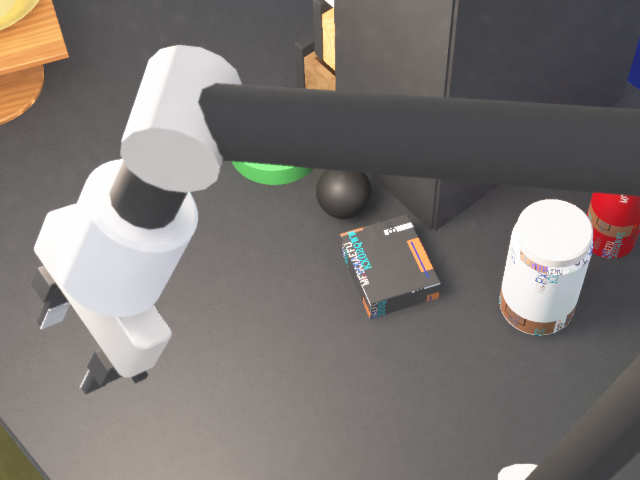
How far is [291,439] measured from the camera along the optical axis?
1.053 meters

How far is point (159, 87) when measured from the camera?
0.589 m

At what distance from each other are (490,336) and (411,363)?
0.082 meters

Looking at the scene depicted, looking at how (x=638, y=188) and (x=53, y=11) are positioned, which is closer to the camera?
(x=638, y=188)

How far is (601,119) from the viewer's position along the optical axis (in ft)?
1.710

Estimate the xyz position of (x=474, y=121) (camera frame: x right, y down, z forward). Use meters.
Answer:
(0.072, -0.055, 0.537)

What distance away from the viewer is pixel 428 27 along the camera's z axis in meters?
0.970

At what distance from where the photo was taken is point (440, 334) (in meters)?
1.111

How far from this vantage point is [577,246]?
100.7 centimetres

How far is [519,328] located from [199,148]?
1.951ft

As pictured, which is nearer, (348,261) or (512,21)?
(512,21)

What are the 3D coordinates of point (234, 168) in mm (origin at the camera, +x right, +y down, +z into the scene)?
(-91, -76, 1233)

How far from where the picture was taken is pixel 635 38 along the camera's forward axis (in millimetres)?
1193

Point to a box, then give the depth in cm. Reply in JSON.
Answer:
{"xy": [389, 266], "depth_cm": 112.2}

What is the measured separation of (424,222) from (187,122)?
63.2 cm

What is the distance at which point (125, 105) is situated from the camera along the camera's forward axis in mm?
1288

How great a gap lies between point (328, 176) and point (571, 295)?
269 millimetres

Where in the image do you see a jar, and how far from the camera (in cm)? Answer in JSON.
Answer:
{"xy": [546, 266], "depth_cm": 101.1}

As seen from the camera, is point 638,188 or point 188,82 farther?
point 188,82
